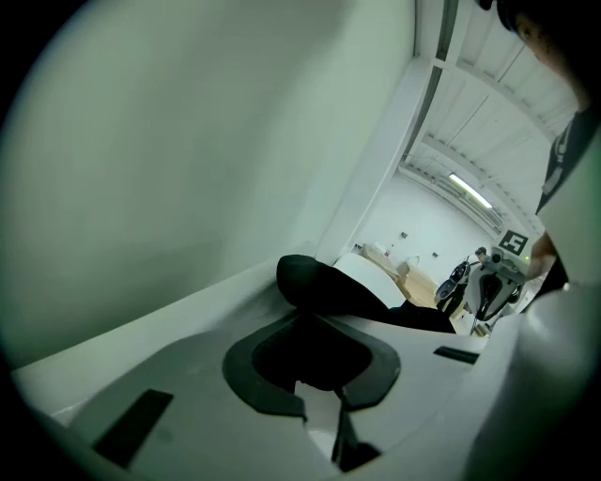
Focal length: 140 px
less depth (the point at <399, 293> vs the point at <285, 242>): The point at <285, 242>
less depth (the point at <425, 252> vs the point at <181, 280>): The point at <181, 280>
less depth (the point at <393, 119> vs the point at <367, 231>): The point at <393, 119>
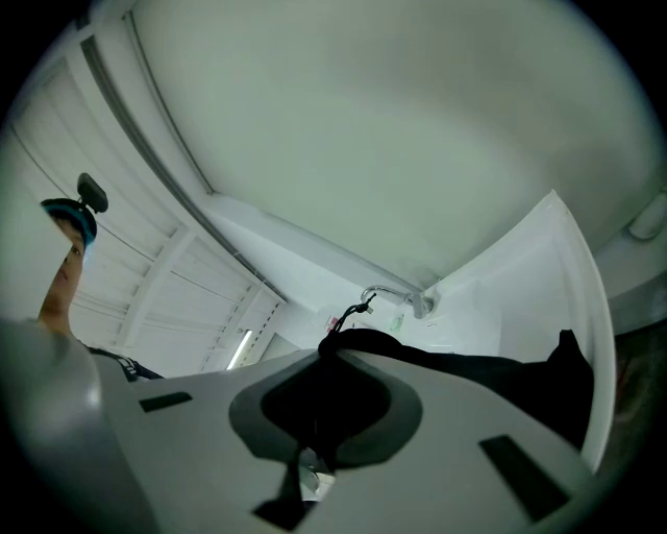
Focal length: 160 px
less depth (the point at <223, 321> vs the point at <443, 233>): The point at <443, 233>
less depth (the point at <235, 246> vs the point at <443, 345>): The point at <443, 345>
less depth (the point at <203, 320> vs the point at <270, 200>): The point at <270, 200>
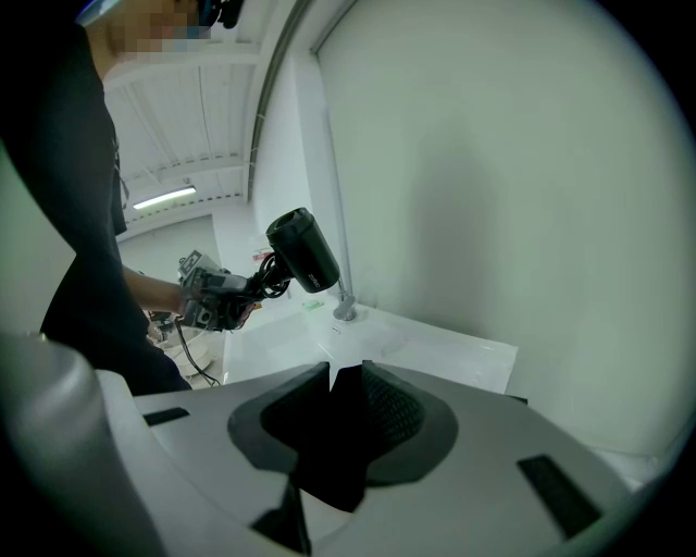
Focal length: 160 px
less depth (the dryer near <306, 250> vs the point at <480, 188>): The dryer near <306, 250>
less depth (the point at <320, 356> vs the point at <250, 249>): The point at <320, 356>
less depth (the point at <300, 362> vs the point at <325, 199>): The point at <300, 362>
